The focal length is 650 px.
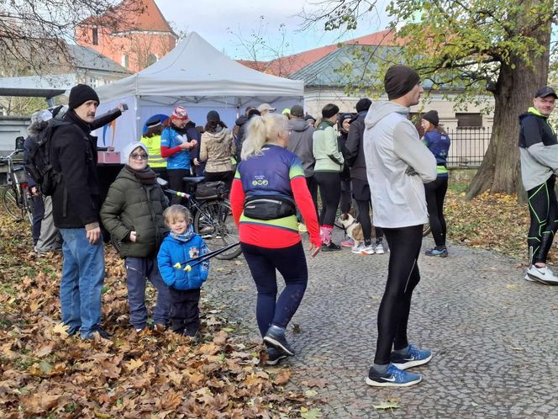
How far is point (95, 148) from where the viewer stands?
5.22m

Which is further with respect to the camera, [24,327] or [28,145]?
[28,145]

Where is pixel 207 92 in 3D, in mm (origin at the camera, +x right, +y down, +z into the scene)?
(-1556, -2550, 14242)

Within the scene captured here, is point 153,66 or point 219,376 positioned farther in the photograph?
point 153,66

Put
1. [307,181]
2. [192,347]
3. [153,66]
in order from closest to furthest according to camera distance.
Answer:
1. [192,347]
2. [307,181]
3. [153,66]

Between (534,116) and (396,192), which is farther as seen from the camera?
(534,116)

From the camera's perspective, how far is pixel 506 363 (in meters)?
4.56

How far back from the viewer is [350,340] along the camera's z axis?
5.21m

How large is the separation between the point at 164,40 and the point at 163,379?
138ft

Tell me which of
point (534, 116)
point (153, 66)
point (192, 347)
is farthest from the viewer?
point (153, 66)

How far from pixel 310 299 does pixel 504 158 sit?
1064cm

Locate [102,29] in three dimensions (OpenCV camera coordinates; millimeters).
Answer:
(-4087, -4145, 15016)

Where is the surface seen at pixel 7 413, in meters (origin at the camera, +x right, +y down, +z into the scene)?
(-1.55, 1.16, 3.71)

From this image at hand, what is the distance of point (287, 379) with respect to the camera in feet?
14.4

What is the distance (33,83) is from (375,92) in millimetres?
11478

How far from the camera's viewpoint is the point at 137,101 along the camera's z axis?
13.7m

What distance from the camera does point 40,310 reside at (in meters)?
6.36

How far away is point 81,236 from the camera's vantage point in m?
4.96

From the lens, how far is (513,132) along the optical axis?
50.5ft

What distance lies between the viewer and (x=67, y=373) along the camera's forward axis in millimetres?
4484

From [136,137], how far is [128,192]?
9.33 metres

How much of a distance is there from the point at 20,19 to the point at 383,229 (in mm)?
11226

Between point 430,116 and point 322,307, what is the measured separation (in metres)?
3.34
